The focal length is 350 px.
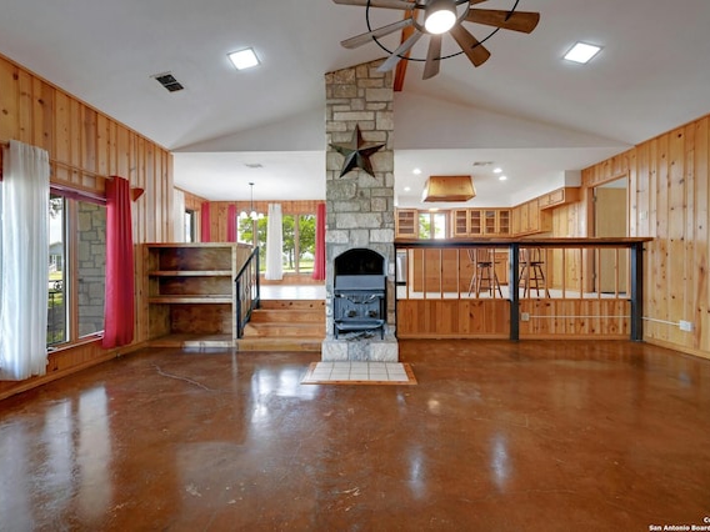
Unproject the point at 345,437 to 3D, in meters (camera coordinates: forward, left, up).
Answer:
(2.18, 0.06, -1.08)

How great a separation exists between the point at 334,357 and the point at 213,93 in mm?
3320

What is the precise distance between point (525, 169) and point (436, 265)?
89.8 inches

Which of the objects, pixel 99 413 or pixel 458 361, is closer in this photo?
pixel 99 413

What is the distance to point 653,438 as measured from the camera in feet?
7.01

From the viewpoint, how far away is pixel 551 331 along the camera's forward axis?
4.85 m

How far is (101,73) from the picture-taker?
10.7ft

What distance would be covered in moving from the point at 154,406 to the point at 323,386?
1.33 m

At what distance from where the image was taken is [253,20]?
3.06 metres

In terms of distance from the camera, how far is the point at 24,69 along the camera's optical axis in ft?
9.76

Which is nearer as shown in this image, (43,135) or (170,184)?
(43,135)

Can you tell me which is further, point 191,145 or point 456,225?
point 456,225

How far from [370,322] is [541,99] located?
3459 mm

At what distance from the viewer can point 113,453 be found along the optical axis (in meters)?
2.02

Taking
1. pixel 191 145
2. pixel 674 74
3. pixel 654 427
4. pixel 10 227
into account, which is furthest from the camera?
pixel 191 145

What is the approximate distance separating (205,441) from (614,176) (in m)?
6.29

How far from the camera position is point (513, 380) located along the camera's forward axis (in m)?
3.21

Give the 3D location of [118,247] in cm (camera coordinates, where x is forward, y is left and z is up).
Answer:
(388, 264, 20)

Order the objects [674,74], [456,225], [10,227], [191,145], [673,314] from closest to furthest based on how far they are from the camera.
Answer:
[10,227] < [674,74] < [673,314] < [191,145] < [456,225]

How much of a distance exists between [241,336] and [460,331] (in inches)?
118

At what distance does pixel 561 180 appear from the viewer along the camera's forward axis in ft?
20.6

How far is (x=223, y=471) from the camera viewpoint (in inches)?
72.4

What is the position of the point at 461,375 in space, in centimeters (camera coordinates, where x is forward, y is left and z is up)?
(336, -104, -106)
